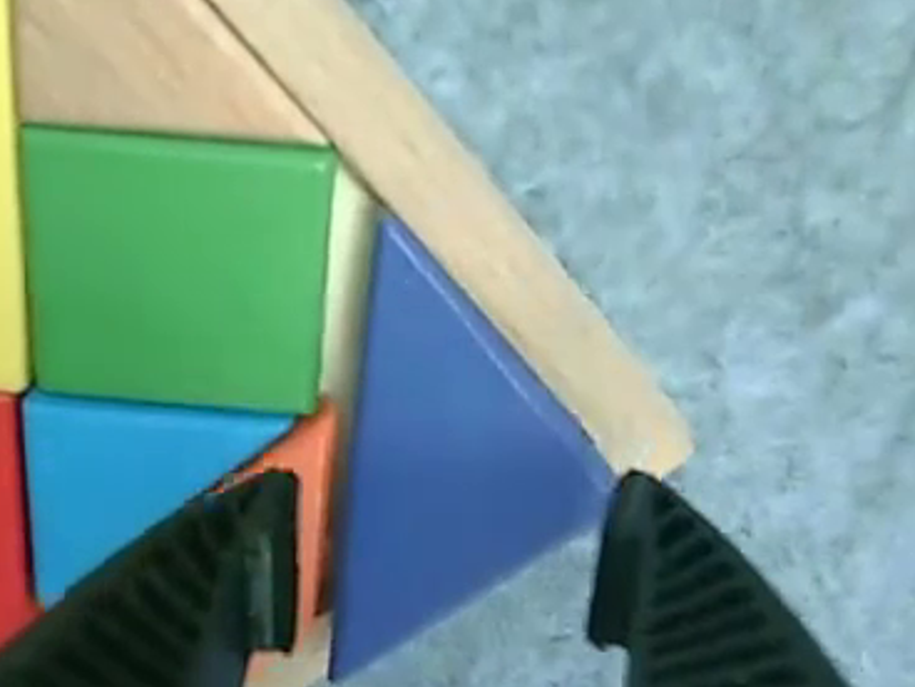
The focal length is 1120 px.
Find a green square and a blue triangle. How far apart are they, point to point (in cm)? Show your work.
Green square: pixel (175, 245), depth ≈ 13.1 cm
Blue triangle: pixel (108, 466), depth ≈ 14.5 cm
Difference across the image ≈ 3.0 cm
Depth difference = 14.5 - 13.1 = 1.4 cm
Straight-line distance = √(difference across the image² + depth difference²) = √(3.0² + 1.4²) = 3.3 cm
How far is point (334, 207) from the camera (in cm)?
13.4
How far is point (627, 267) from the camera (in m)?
0.142
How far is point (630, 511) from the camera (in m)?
0.118
